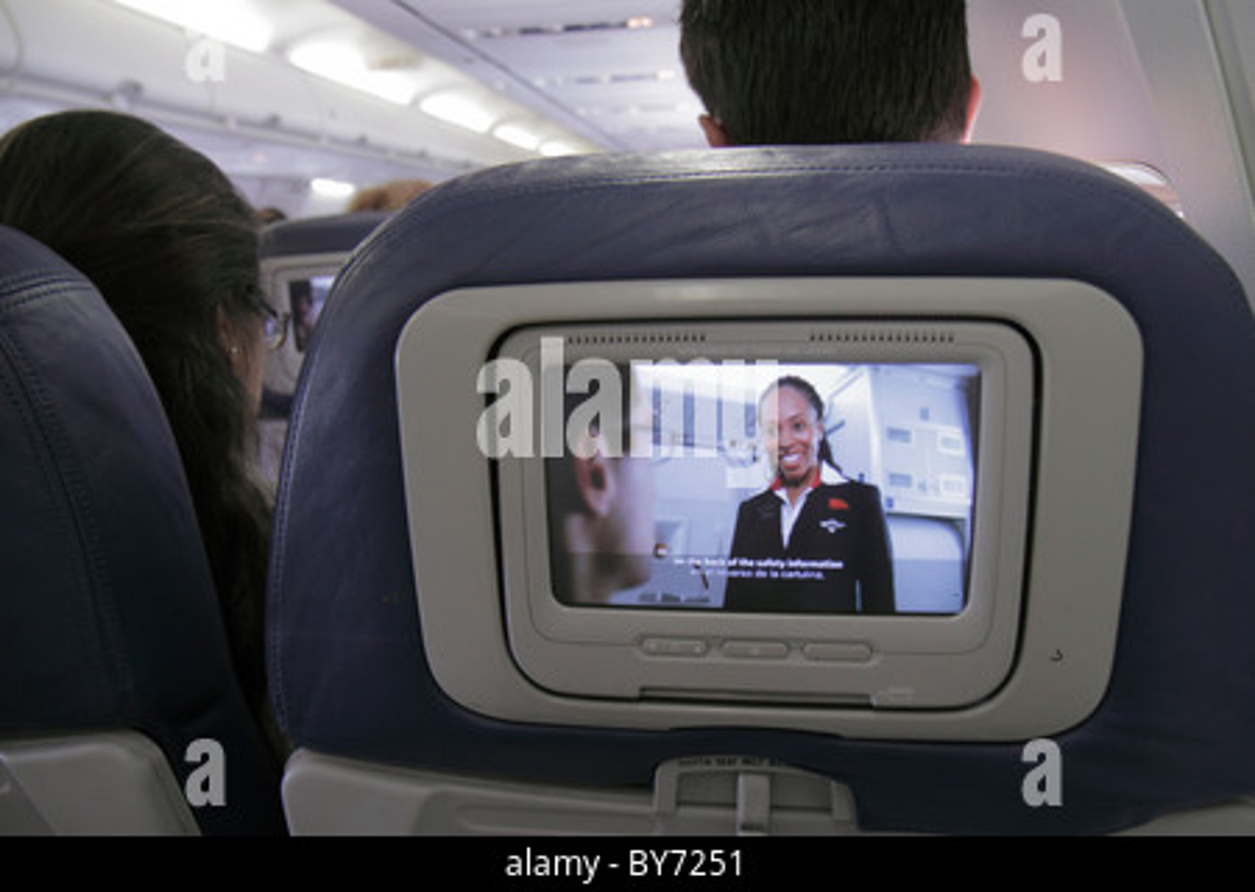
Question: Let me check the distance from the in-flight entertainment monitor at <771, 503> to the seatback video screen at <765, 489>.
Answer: Around 0.7cm.

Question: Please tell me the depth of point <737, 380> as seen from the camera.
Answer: Close to 63.2cm.

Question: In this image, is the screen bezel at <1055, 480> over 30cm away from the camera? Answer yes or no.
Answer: Yes.

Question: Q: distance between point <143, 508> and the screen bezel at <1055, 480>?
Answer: Around 46.7cm, point to point.

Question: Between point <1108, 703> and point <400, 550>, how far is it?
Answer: Roughly 33.9cm.

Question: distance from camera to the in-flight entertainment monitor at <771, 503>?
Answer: That's 64.3cm.

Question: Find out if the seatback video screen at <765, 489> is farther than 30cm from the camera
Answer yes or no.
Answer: Yes.

